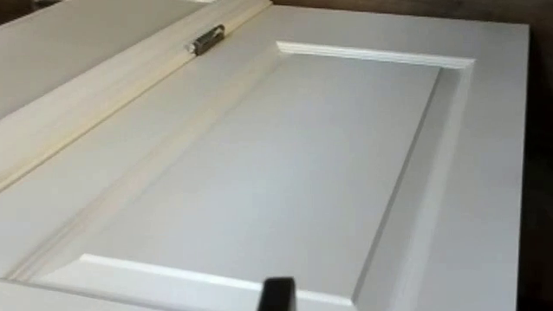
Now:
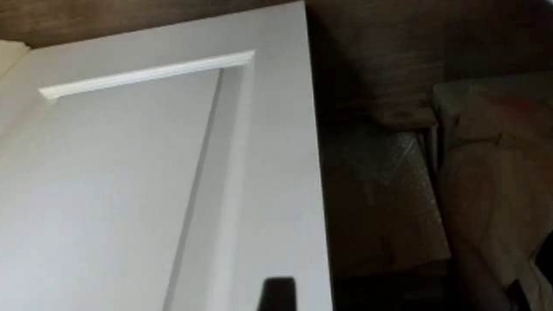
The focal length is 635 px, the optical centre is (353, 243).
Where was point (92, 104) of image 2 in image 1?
[320, 68]
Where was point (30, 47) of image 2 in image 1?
[273, 2]
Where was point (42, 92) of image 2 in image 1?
[279, 45]
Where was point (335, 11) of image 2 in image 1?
out of view
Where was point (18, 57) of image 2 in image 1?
[262, 8]
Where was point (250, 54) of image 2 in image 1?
[470, 61]
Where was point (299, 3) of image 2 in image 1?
[524, 27]
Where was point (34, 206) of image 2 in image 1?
[263, 142]
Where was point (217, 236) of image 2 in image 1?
[419, 216]
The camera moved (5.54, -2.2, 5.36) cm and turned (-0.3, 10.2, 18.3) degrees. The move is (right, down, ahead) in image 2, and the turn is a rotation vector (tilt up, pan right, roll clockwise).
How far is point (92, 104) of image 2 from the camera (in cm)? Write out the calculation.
In image 1: (320, 68)
Lens distortion: small
Corrected for the turn = (320, 68) rotated by (0.3, -10.2, -18.3) degrees = (150, 97)
Parallax in x = 150 - 92 = 58 px
Pixels from centre = 150 - 353 = -203 px
Depth = (focal length * move right - pixels from centre * move ahead) / parallax = (635 * 5.54 - (-203) * 5.36) / 58 = (3517.9 - (-1088.08)) / 58 = 4605.98 / 58 = 79.4 cm
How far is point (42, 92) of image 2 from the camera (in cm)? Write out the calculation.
In image 1: (279, 45)
Lens distortion: small
Corrected for the turn = (279, 45) rotated by (0.3, -10.2, -18.3) degrees = (99, 85)
Parallax in x = 99 - 42 = 57 px
Pixels from centre = 99 - 353 = -254 px
Depth = (focal length * move right - pixels from centre * move ahead) / parallax = (635 * 5.54 - (-254) * 5.36) / 57 = (3517.9 - (-1361.44)) / 57 = 4879.34 / 57 = 85.6 cm
